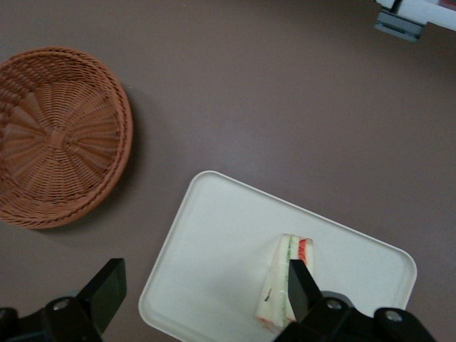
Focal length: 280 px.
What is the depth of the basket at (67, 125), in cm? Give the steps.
Physical span: about 28.1 cm
Edge pixels: (66, 48), (66, 223)
Span in pixels = 223 - 48 = 175 px
Depth = focal length * physical span / span in pixels = 280 * 28.1 / 175 = 45.0 cm
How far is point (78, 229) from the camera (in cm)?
46.7
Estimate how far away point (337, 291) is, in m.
0.43
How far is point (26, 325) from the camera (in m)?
0.10
